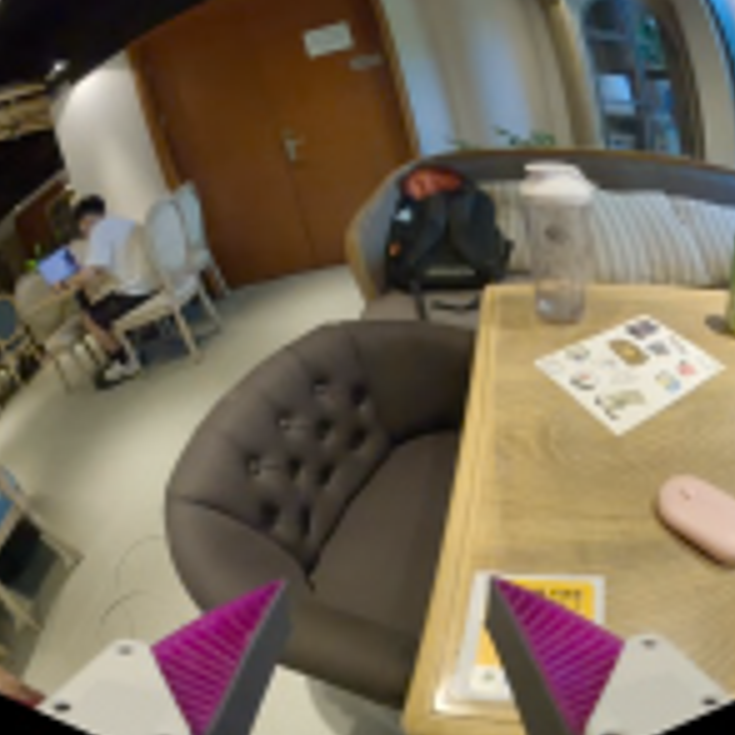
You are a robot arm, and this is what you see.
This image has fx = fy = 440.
depth of the pale pink mouse @ (712, 517)
Round it.
=> Approximately 25 cm.
depth of the wooden door @ (282, 122)
Round it.
=> Approximately 281 cm.
depth of the printed sheet @ (627, 367)
Round it.
=> Approximately 45 cm.
depth of the dark tufted armchair @ (317, 437)
Round it.
=> Approximately 71 cm.
depth of the light wooden table @ (642, 487)
Round it.
=> Approximately 32 cm.
depth of the spot at (127, 147)
Round it.
=> Approximately 289 cm.
